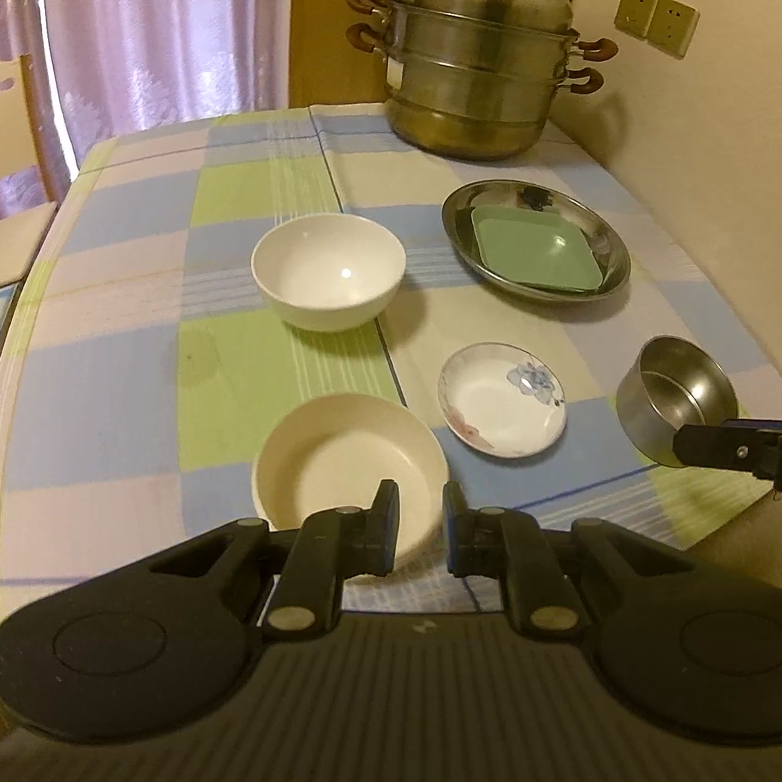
Moving the small steel bowl at <610, 254> horizontally to reach the white bowl at <326, 272>: right or left?
left
The white bowl at <326, 272> stays put; if you carried the green square plate at <530, 248> there, would you move it right or left across the image?
left
Is the white bowl at <326, 272> narrow enough for a 8 cm grip? True or false?
False
